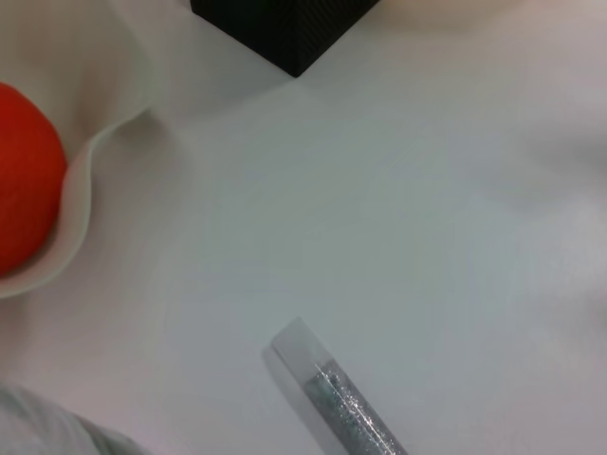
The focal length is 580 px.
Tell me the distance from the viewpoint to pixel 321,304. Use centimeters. Approximately 22.4 cm.
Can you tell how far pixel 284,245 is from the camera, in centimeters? Approximately 23.6 cm.
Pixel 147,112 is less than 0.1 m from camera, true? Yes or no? No.
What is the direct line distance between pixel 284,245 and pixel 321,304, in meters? Approximately 0.029 m.
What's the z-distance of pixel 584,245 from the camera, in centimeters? Approximately 23.4 cm.
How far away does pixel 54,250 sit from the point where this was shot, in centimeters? Approximately 20.8 cm.
